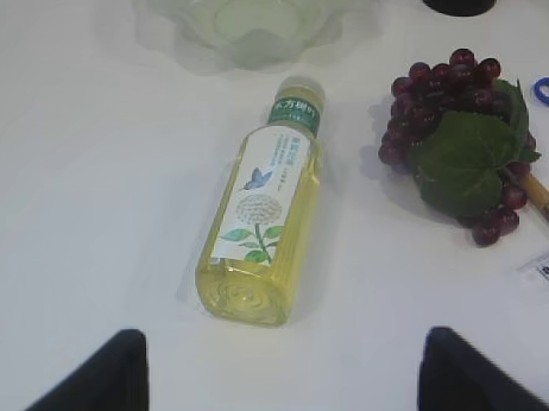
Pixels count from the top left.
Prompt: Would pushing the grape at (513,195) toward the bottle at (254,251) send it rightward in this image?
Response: no

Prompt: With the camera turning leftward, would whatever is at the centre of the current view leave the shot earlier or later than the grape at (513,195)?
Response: later

